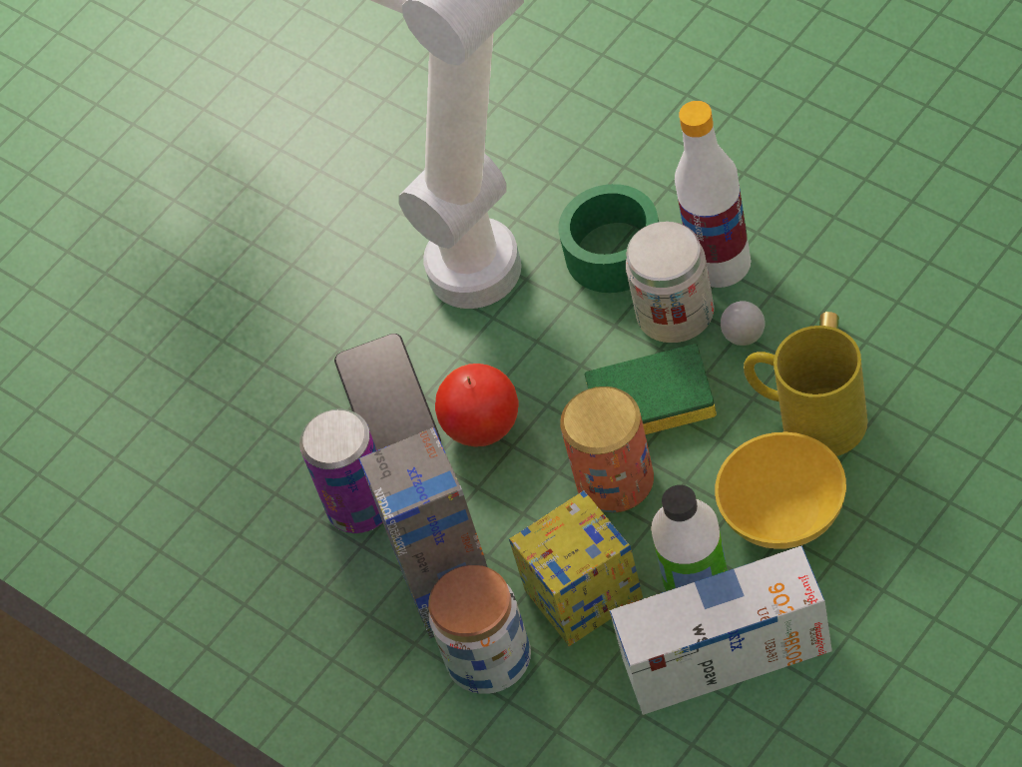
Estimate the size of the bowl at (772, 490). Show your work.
True span: about 12.0 cm
Edges: (715, 490), (845, 490)
Span in the image = 845 - 715 = 130 px
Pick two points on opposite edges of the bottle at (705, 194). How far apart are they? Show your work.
True span: about 5.8 cm
Edges: (677, 199), (738, 189)
Span in the image = sqrt((738 - 677)^2 + (199 - 189)^2) = 62 px
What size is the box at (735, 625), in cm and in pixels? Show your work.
True span: about 18.2 cm
Edges: (624, 663), (822, 596)
Span in the image = sqrt((822 - 624)^2 + (663 - 596)^2) = 209 px
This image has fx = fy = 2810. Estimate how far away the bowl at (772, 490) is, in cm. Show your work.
Distance = focal length * true span / span in the image = 2810 * 12.0 / 130 = 259.4 cm
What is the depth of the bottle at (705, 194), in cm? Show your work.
Distance = focal length * true span / span in the image = 2810 * 5.8 / 62 = 262.9 cm
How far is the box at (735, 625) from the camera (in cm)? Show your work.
Distance = focal length * true span / span in the image = 2810 * 18.2 / 209 = 244.7 cm
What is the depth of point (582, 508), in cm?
253.2
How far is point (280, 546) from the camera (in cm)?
267.5
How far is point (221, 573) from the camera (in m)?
2.67
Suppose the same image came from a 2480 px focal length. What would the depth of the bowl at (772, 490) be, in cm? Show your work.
Distance = focal length * true span / span in the image = 2480 * 12.0 / 130 = 228.9 cm
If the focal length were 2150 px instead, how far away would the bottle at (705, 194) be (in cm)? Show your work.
Distance = focal length * true span / span in the image = 2150 * 5.8 / 62 = 201.1 cm
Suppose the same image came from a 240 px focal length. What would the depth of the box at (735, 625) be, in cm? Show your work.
Distance = focal length * true span / span in the image = 240 * 18.2 / 209 = 20.9 cm
